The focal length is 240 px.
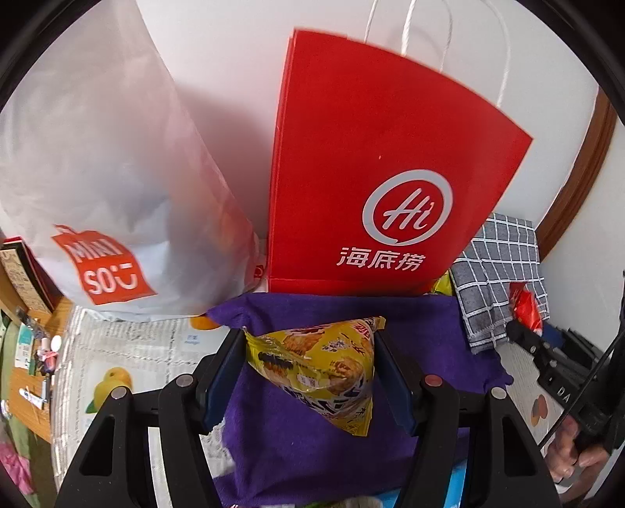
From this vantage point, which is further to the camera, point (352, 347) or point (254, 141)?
point (254, 141)

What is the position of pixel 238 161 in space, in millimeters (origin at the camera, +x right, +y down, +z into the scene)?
(-85, -134, 262)

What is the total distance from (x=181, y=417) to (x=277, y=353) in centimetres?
4.7

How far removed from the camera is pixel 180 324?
24.3 centimetres

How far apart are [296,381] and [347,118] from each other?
14.2cm

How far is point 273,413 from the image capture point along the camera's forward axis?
0.203 m

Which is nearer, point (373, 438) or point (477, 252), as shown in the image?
point (373, 438)

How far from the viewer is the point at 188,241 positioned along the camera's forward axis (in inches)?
6.33

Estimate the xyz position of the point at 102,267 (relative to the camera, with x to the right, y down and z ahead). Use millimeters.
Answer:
(-176, -4, 149)

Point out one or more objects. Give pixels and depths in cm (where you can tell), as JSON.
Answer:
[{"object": "purple cloth", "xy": [313, 449], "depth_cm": 18.4}, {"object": "yellow snack packet", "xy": [320, 367], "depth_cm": 8.1}, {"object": "white MINISO plastic bag", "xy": [102, 188]}]

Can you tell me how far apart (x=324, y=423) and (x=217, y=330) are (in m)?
0.151

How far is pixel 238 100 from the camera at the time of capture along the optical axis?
20.4 cm

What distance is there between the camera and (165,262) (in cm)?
15.5

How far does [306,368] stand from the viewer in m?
0.082

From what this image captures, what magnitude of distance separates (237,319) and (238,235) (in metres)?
0.084

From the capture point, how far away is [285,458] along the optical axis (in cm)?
17.3

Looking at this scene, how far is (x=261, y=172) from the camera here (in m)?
0.276

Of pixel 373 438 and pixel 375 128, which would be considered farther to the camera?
pixel 373 438
